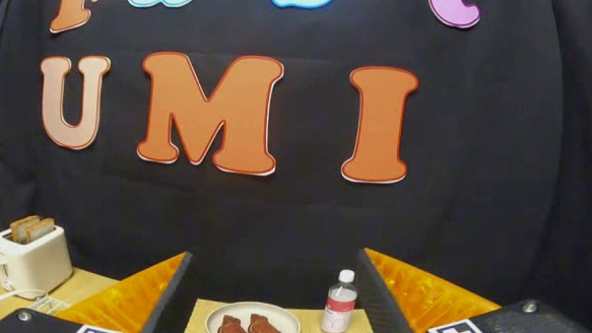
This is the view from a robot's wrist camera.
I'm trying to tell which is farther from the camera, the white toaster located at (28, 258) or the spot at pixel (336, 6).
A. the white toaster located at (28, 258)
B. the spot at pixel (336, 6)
B
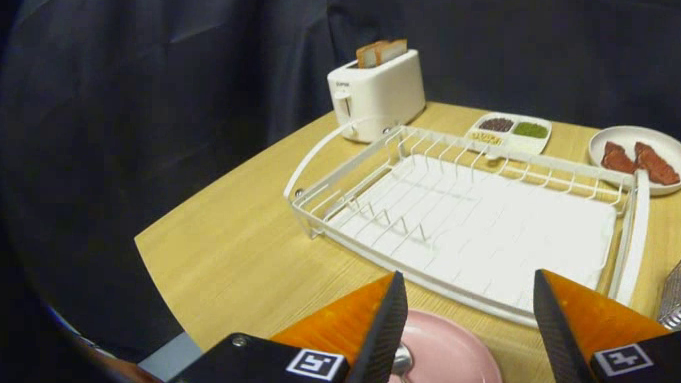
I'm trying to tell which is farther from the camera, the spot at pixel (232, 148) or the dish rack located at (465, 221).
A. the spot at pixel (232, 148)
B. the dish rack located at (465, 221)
A
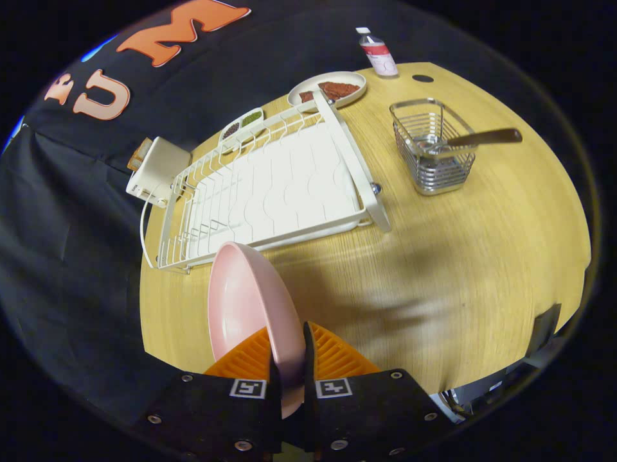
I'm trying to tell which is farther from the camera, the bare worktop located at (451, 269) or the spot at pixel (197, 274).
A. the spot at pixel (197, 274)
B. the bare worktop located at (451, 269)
A
